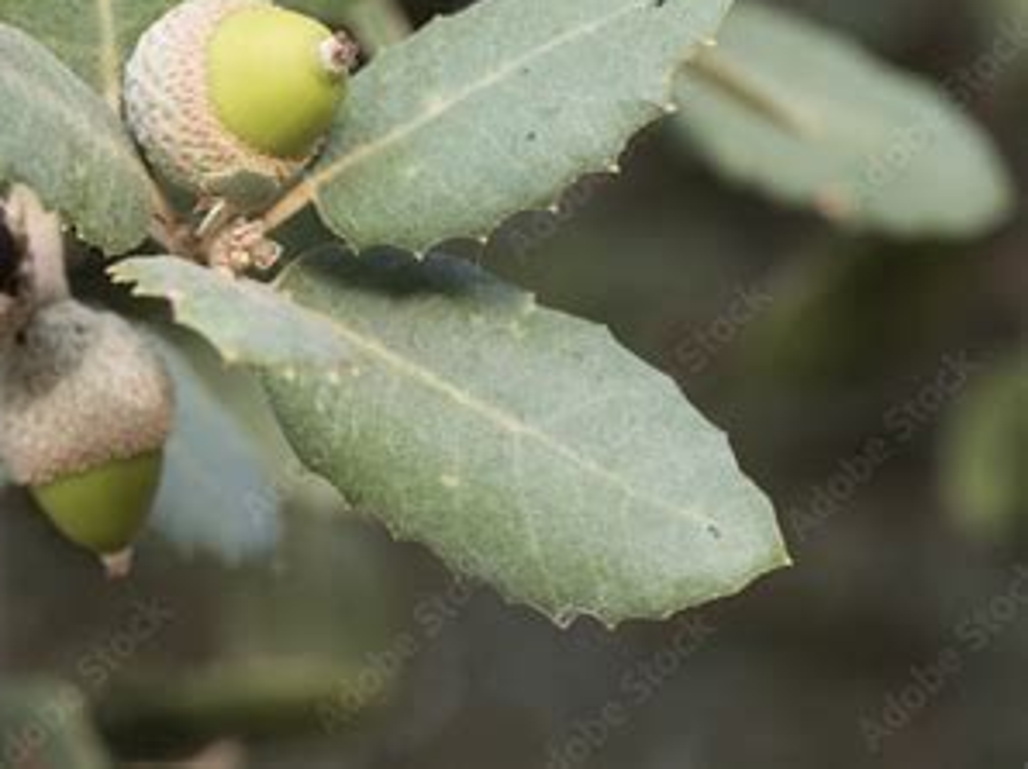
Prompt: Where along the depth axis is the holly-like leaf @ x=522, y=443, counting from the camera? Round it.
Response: 10 inches

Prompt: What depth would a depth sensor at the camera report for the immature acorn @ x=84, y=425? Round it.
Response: 11 inches

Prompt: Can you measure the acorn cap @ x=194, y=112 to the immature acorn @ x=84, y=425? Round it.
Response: 1 inch

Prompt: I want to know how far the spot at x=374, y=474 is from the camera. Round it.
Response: 10 inches

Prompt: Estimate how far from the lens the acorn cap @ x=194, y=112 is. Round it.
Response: 10 inches

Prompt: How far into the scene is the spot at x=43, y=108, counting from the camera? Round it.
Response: 10 inches

